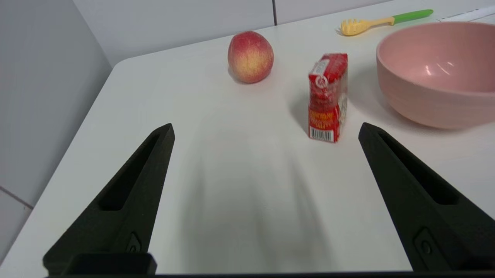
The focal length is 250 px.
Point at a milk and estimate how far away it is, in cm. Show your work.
Pixel: (327, 97)
Opposite edges: (326, 141), (328, 53)
Size in pixels = √((328 - 326)² + (141 - 53)²) = 88 px
True size ≈ 9.6 cm
Distance from the camera = focal length × true size / size in pixels = 250 × 9.6 / 88 = 27.3 cm
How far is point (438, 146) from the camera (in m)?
0.261
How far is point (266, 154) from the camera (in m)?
0.293
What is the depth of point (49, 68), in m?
0.380
